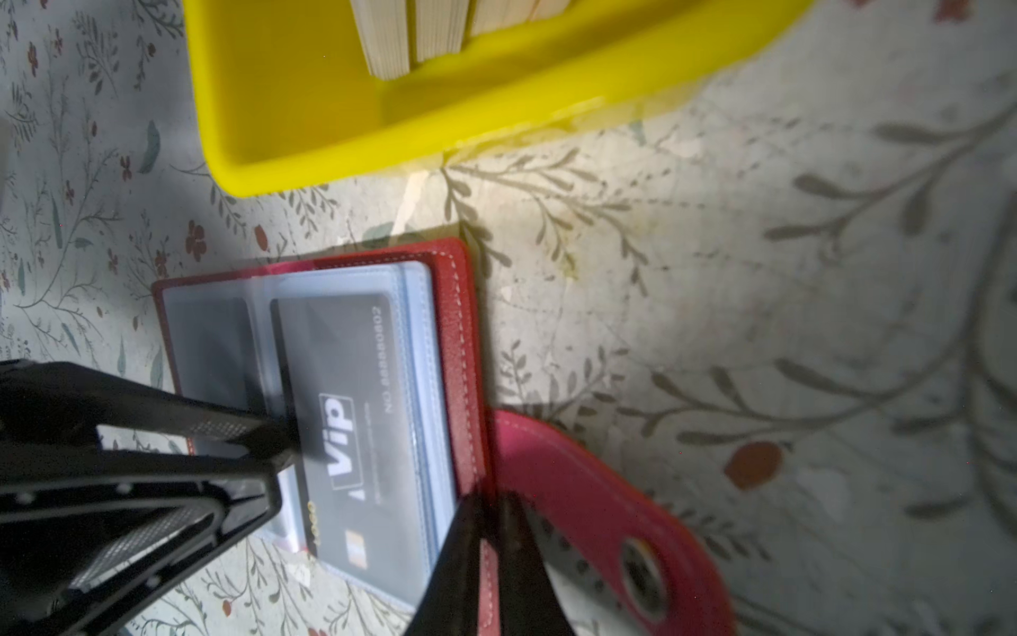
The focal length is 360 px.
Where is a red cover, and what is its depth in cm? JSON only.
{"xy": [598, 511], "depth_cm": 8.0}
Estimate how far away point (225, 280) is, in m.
0.130
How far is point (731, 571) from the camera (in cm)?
7.2
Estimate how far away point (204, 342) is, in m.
0.142
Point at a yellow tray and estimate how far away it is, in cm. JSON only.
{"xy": [302, 122], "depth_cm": 7.9}
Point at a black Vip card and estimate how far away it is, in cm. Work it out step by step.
Location: (340, 356)
Endpoints: (333, 297), (377, 588)
Span in pixels = sqrt((377 - 333)^2 + (588 - 297)^2) = 294 px
Actual span ≈ 8.6 cm
Depth = focal length * actual span / span in pixels = 360 * 8.6 / 294 = 10.5 cm
